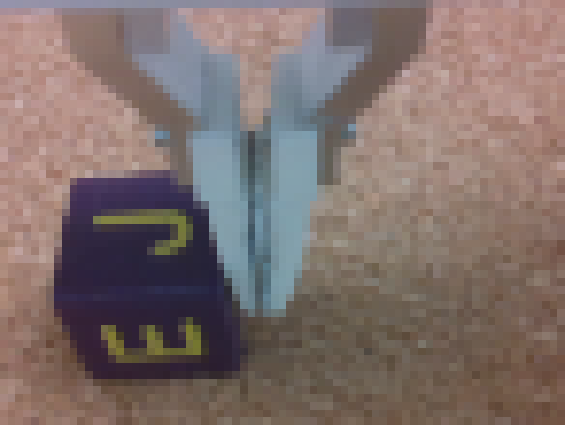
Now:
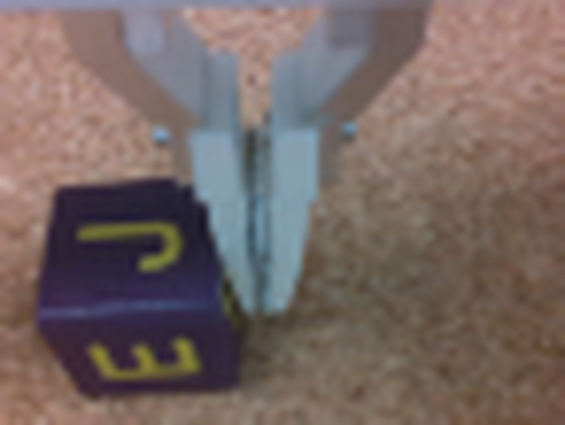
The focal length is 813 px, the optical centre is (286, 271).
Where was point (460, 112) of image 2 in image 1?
out of view
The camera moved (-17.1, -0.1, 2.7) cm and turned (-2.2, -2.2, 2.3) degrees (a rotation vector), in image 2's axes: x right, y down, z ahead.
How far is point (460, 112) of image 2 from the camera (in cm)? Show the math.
Match in image 1: out of view, so can't triangulate
Estimated depth ≈ 22.3 cm
